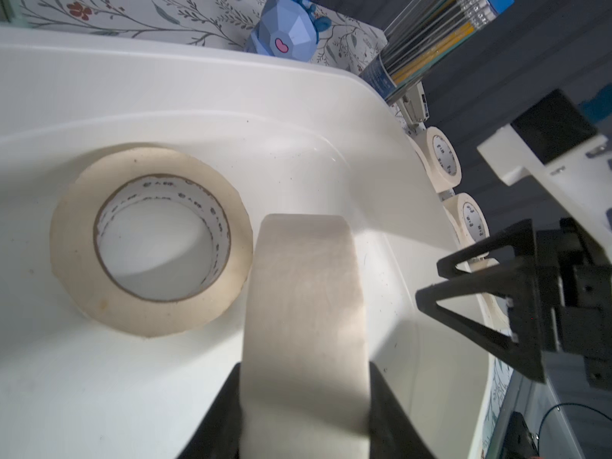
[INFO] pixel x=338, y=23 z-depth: 47 cm
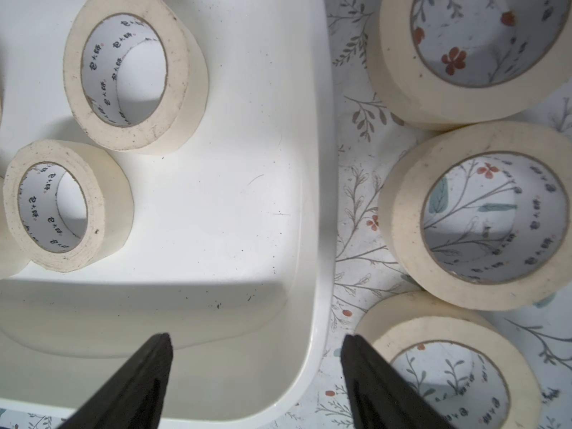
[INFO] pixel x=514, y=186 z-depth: 20 cm
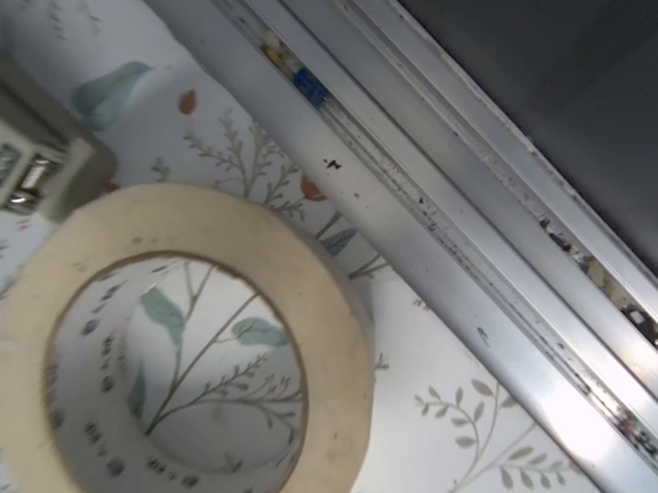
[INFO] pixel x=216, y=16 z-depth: 17 cm
